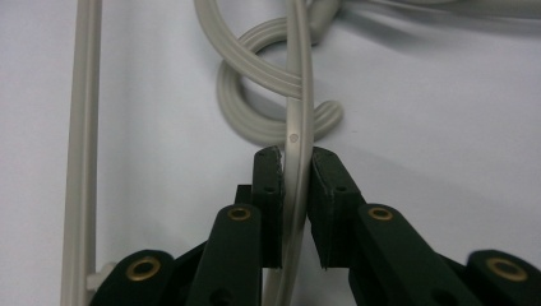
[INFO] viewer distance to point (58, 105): 14.5 cm.
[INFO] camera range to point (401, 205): 10.5 cm.
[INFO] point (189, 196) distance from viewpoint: 11.9 cm.
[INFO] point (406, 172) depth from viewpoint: 10.8 cm.
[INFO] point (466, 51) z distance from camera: 12.0 cm.
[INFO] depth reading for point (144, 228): 11.8 cm.
